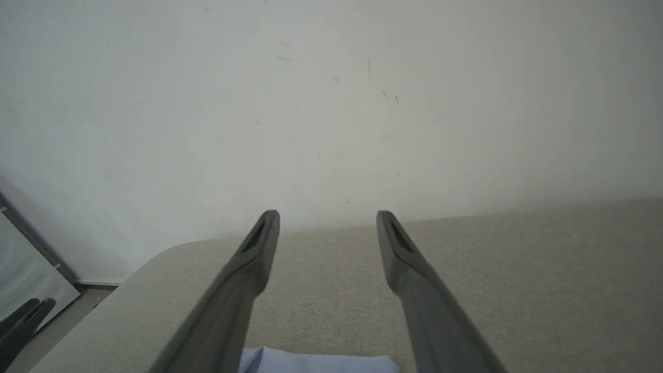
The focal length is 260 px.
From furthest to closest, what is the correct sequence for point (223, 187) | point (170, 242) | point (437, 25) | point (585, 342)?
point (170, 242) → point (223, 187) → point (437, 25) → point (585, 342)

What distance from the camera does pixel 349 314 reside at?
0.29m

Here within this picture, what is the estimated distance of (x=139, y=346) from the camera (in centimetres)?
34.6

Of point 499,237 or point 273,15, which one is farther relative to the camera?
point 273,15

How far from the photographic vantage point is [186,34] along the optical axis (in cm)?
50.7

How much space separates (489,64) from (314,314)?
0.45 m

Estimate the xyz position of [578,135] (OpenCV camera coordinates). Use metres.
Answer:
(0.415, -0.083, 0.411)

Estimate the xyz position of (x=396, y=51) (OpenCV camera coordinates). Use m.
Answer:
(0.111, -0.224, 0.423)

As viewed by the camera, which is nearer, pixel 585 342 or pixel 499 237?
pixel 585 342

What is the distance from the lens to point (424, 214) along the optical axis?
0.57m

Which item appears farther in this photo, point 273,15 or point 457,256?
point 273,15

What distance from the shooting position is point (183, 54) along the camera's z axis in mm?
532

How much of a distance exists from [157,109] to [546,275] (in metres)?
0.80

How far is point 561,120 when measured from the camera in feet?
1.34

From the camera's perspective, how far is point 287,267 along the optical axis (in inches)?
15.74

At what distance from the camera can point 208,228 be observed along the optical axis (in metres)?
0.82

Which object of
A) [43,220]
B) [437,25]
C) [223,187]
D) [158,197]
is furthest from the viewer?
[43,220]

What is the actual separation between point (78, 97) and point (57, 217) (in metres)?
0.78

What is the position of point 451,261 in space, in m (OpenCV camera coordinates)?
(0.151, 0.095, 0.314)

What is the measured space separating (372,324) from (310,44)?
44.7 cm

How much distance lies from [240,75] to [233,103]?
6.6 centimetres

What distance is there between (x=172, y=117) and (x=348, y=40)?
0.47 m

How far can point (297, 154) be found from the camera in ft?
1.91
